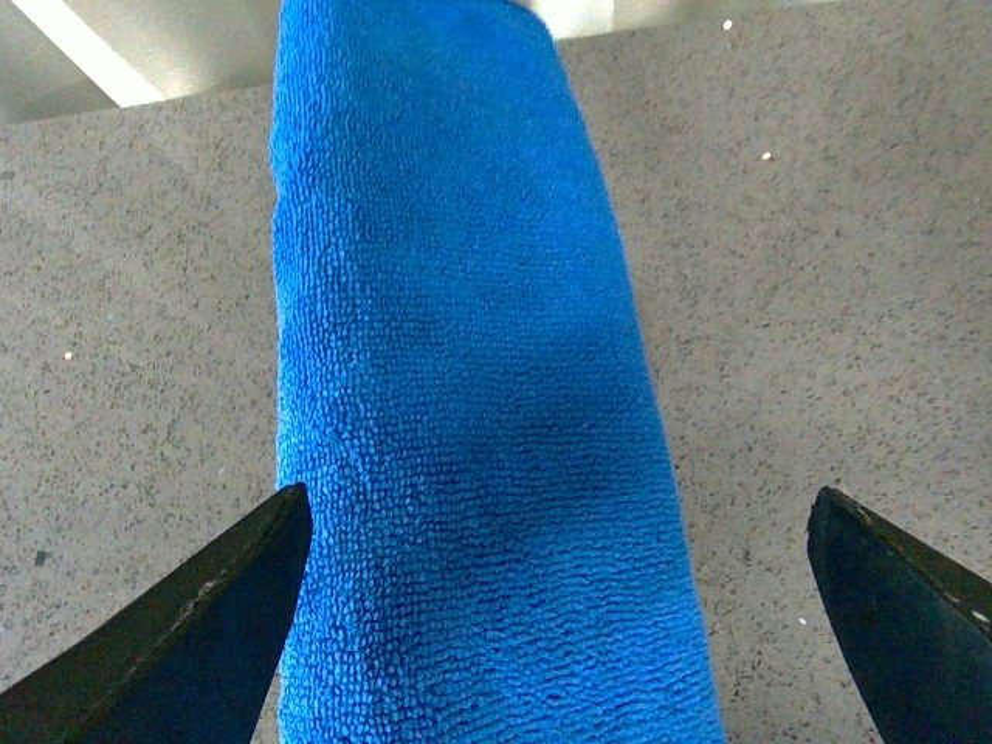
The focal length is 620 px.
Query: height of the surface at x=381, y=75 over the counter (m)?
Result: Its height is 0.154 m.
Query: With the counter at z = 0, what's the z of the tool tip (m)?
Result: The tips are 0.189 m up.
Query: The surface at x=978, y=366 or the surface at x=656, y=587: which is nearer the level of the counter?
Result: The surface at x=978, y=366 is lower.
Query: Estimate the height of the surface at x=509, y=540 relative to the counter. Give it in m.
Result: It's 0.145 m up.
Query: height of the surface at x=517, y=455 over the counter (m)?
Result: Its height is 0.142 m.
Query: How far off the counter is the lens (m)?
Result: It's 0.293 m up.
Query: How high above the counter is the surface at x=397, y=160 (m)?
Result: It's 0.154 m up.
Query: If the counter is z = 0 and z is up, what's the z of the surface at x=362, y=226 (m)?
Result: It's 0.160 m up.
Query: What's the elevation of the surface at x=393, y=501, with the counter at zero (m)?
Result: It's 0.159 m up.
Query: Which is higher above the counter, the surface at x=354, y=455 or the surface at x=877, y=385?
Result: It's the surface at x=354, y=455.
